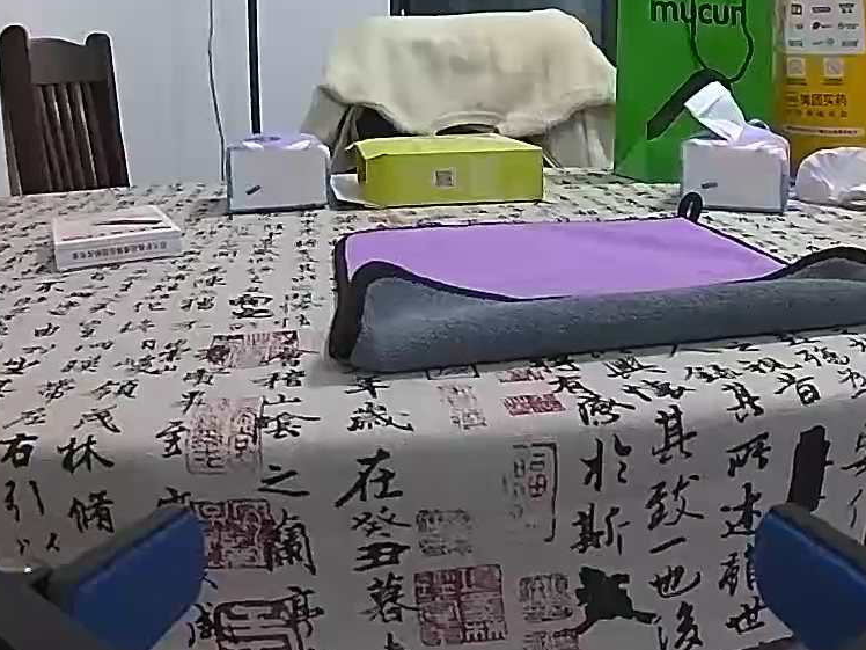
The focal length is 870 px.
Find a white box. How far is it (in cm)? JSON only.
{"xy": [270, 173], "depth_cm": 80.1}
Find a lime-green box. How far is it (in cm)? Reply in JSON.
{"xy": [418, 167], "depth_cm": 81.7}
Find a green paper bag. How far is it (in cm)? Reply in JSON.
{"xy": [695, 21], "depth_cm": 94.9}
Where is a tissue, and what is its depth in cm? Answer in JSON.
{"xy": [836, 177], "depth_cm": 82.5}
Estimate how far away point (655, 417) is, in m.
0.33
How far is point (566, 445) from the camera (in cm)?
32.7
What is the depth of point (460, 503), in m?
0.33
